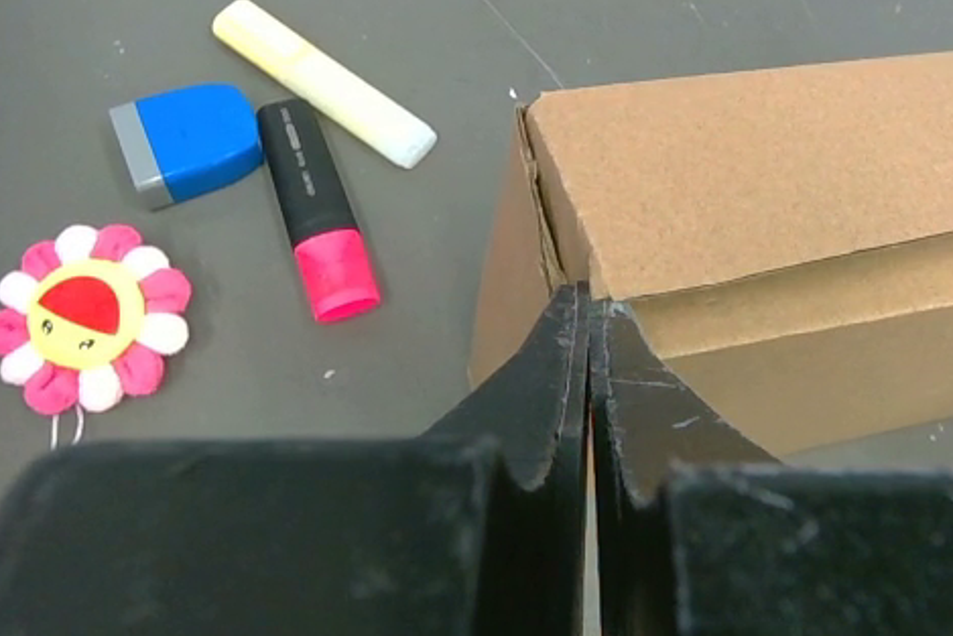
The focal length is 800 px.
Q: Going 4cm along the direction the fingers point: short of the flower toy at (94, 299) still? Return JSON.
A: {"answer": true}
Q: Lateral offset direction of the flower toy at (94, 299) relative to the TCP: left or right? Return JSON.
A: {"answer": "left"}
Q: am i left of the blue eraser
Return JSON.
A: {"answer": false}
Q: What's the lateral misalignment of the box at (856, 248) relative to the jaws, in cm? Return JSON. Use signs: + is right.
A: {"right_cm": 4.9}
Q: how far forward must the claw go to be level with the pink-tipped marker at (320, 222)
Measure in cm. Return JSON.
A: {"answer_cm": 12.0}
